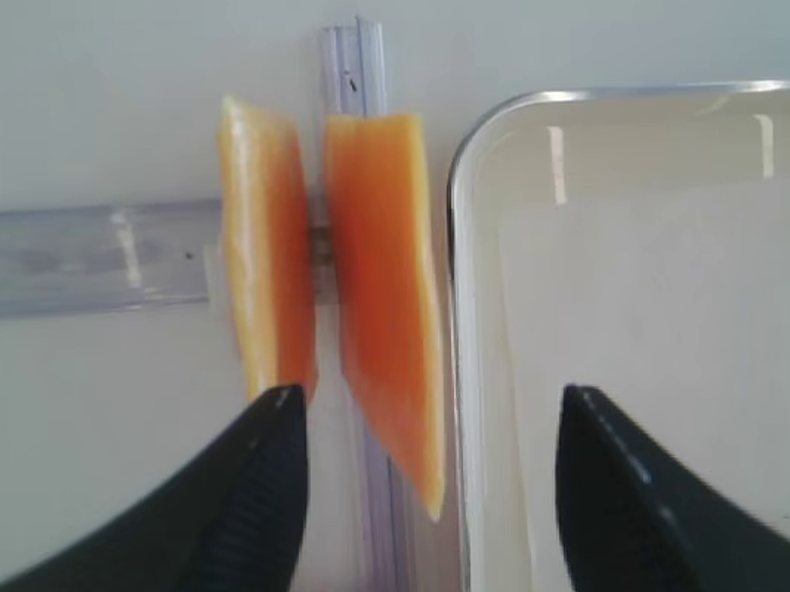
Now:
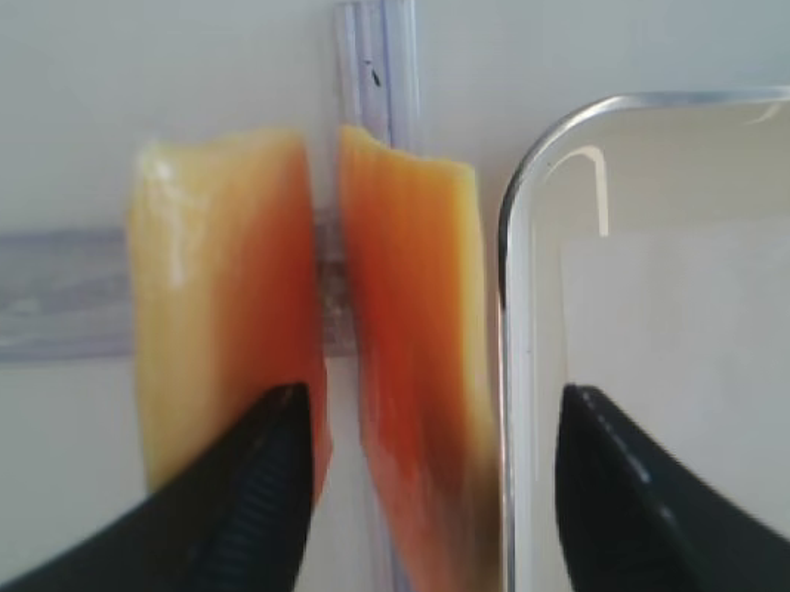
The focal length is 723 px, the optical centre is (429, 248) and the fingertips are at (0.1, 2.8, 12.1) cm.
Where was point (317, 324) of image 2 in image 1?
[308, 279]
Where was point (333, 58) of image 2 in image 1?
[319, 69]
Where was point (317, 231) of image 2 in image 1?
[308, 203]
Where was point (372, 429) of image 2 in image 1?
[351, 360]
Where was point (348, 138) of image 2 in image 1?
[333, 123]
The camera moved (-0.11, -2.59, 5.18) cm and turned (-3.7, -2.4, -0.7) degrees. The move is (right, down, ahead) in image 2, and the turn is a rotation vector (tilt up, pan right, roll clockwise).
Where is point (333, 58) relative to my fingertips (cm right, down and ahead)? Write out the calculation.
Same point in image 1: (319, 69)
Lens distortion: small
With the camera's turn undone = (319, 69) rotated by (3.7, 2.4, 0.7) degrees = (351, 19)
Parallax in y = 19 − 58 = -39 px
Pixels from centre = 19 − 248 = -229 px
Depth = (focal length × move down − pixels from centre × move ahead) / parallax = (723 × (-2.59) − (-229) × 5.18) / (-39) = (-1872.57 − (-1186.22)) / (-39) = -686.35 / (-39) = 17.6 cm
Right of the camera = (x − centre x) × depth / focal length = (333 − 429) × 17.6 / 723 = -2.3 cm
Down from the camera = (y − centre y) × depth / focal length = (58 − 248) × 17.6 / 723 = -4.6 cm
From the fingertips = (right, down, depth) − fingertips = (-2.3, -4.6, 17.6) − (0.1, 2.8, 12.1) = (-2.4, -7.4, 5.5) cm
Between the fingers? no
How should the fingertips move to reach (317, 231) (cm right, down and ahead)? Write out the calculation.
Same point in image 1: (308, 203)
Lens distortion: small
With the camera's turn undone = (308, 203) rotated by (3.7, 2.4, 0.7) degrees = (339, 155)
Parallax in y = 155 − 231 = -76 px
Pixels from centre = 155 − 248 = -93 px
Depth = (focal length × move down − pixels from centre × move ahead) / parallax = (723 × (-2.59) − (-93) × 5.18) / (-76) = (-1872.57 − (-481.74)) / (-76) = -1390.83 / (-76) = 18.3 cm
Right of the camera = (x − centre x) × depth / focal length = (317 − 429) × 18.3 / 723 = -2.8 cm
Down from the camera = (y − centre y) × depth / focal length = (231 − 248) × 18.3 / 723 = -0.4 cm
From the fingertips = (right, down, depth) − fingertips = (-2.8, -0.4, 18.3) − (0.1, 2.8, 12.1) = (-2.9, -3.2, 6.2) cm
Between the fingers? no
